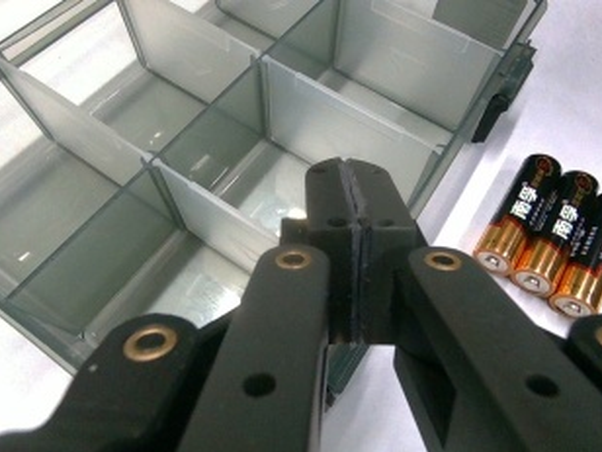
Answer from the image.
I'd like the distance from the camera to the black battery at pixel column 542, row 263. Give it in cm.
I'd say 13.9 centimetres.
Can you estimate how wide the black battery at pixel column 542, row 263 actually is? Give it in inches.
The black battery at pixel column 542, row 263: about 0.5 inches.
